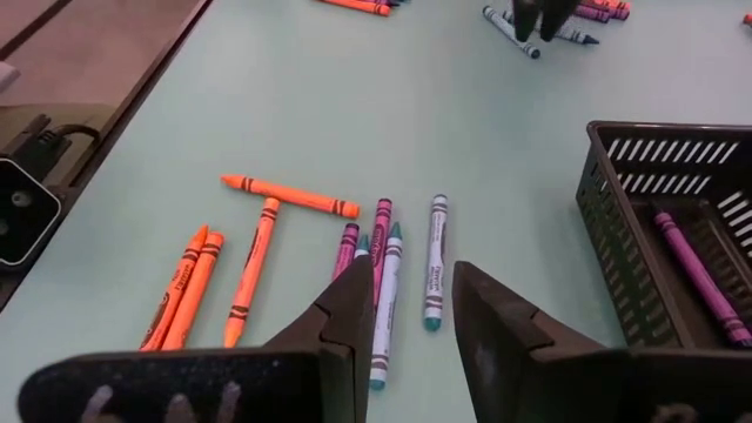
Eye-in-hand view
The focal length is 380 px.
Operator: Which side edge of the image, right or left, would the orange crayon at (262, 239) reach first if pushed sideways along the shortest route out?
Robot: left
Operator: With the camera held level facing south, which way from centre lies the purple crayon at (719, 306), east or west?
Robot: west
Operator: Which direction, right or left, would the purple crayon at (719, 306) need to go to end up on the other side of the orange crayon at (262, 239) as seen by the camera?
Robot: left
